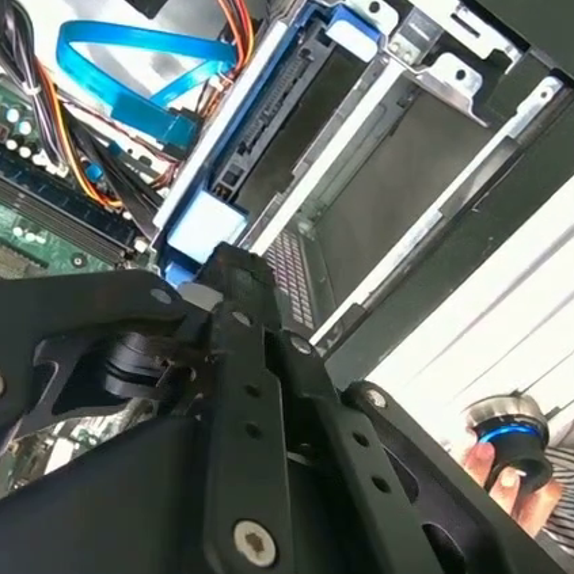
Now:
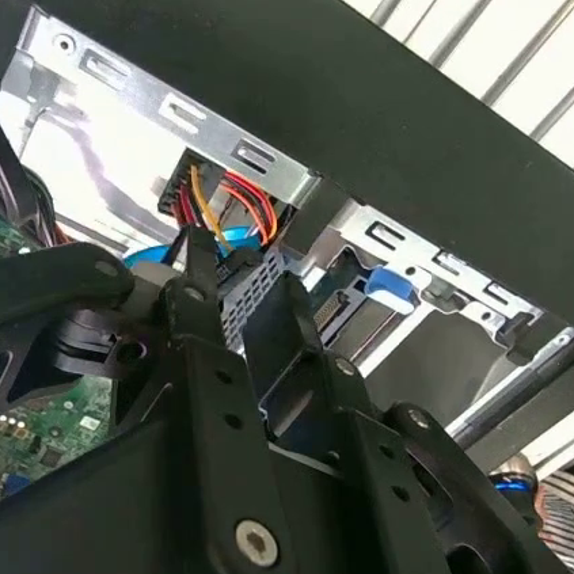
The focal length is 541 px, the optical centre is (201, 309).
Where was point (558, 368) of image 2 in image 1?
[539, 130]
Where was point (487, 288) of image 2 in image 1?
[456, 13]
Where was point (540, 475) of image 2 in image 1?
[551, 428]
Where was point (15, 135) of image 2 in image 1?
out of view
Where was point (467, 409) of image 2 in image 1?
[441, 194]
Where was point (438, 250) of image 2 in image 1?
out of view
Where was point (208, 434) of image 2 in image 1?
on the gripper
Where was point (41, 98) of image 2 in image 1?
out of view
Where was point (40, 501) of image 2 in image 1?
on the gripper
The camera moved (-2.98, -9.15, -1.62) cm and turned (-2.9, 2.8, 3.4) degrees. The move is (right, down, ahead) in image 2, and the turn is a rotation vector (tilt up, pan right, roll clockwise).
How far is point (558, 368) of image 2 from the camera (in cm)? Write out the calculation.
Same point in image 1: (539, 130)
Lens distortion: too large to triangulate
Estimated depth ≈ 18.5 cm
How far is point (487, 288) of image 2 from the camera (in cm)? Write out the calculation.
Same point in image 1: (456, 13)
Lens distortion: small
Without the rotation = (456, 13) rotated by (2.9, -2.8, -3.4) degrees = (413, -31)
Shift in y = -31 - 288 = -319 px
Pixels from centre = -31 - 309 = -340 px
Depth = (focal length · move down - pixels from centre · move ahead) / shift = (541 · (-9.15) - (-340) · (-1.62)) / (-319) = (-4950.15 - 550.8) / (-319) = -5500.95 / (-319) = 17.2 cm
